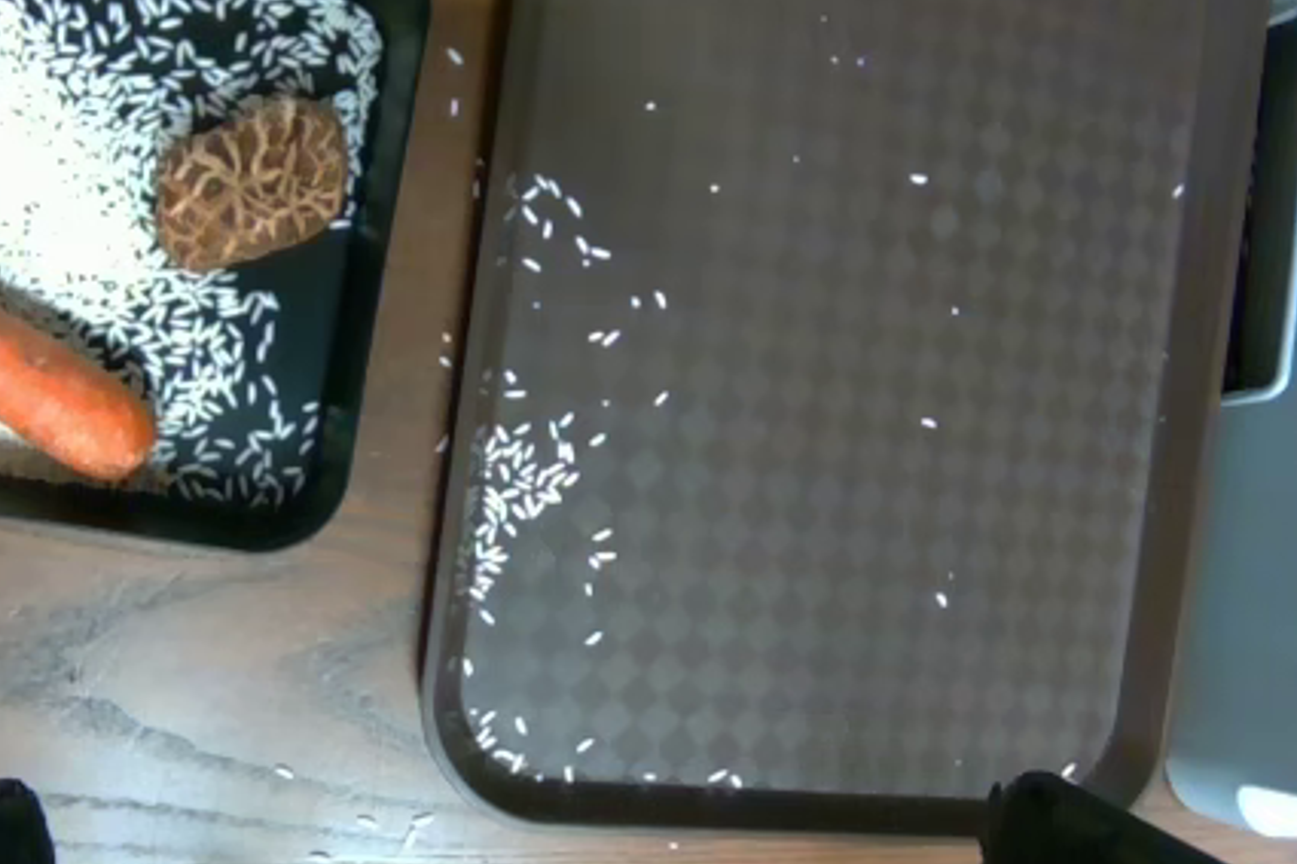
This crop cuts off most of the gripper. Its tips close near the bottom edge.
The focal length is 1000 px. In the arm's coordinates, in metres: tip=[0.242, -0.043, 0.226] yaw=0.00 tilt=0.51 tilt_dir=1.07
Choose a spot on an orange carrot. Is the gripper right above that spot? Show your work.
Orange carrot: at (47, 395)
Going straight down, the gripper lands at: (329, 568)
Offset right in the picture ≈ -0.080 m
Offset up in the picture ≈ 0.052 m
Picture right, in the arm's axes = (cos(yaw), sin(yaw)) = (cos(0.00), sin(0.00)) = (1.000, 0.000)
Picture up, in the arm's axes = (-sin(yaw), cos(yaw)) = (0.000, 1.000)
Move = offset right × picture right + offset up × picture up = -0.080 × (1.000, 0.000) + 0.052 × (0.000, 1.000) = (-0.080, 0.052) m
Target = tip + move = (0.242, -0.043) + (-0.080, 0.052) = (0.162, 0.009) m
Length of the move = √((-0.080)² + 0.052²) = 0.095 m
Lined up (within 0.02 m)? 0.095 ≥ 0.02, so no
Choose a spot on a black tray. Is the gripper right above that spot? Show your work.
Black tray: at (917, 190)
Going straight down, the gripper lands at: (329, 568)
Offset right in the picture ≈ 0.213 m
Offset up in the picture ≈ 0.137 m
Picture right, in the arm's axes = (cos(yaw), sin(yaw)) = (cos(0.00), sin(0.00)) = (1.000, 0.000)
Picture up, in the arm's axes = (-sin(yaw), cos(yaw)) = (0.000, 1.000)
Move = offset right × picture right + offset up × picture up = 0.213 × (1.000, 0.000) + 0.137 × (0.000, 1.000) = (0.213, 0.137) m
Target = tip + move = (0.242, -0.043) + (0.213, 0.137) = (0.455, 0.094) m
Length of the move = √(0.213² + 0.137²) = 0.253 m
Lined up (within 0.02 m)? 0.253 ≥ 0.02, so no
